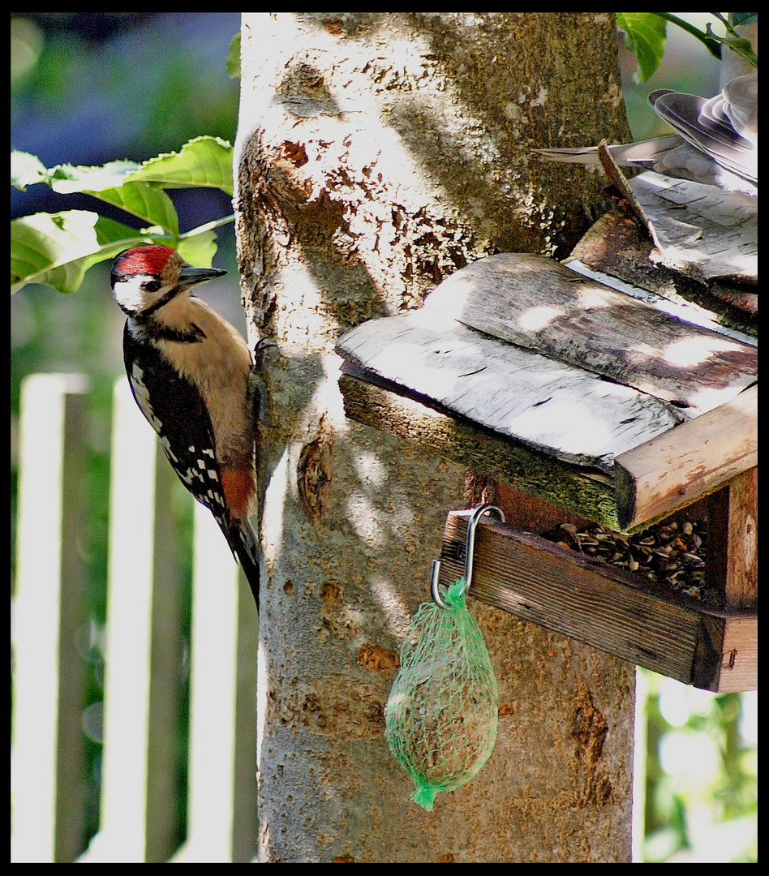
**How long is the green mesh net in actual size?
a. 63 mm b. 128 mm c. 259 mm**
b

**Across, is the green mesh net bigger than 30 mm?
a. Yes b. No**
a

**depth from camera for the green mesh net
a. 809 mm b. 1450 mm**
a

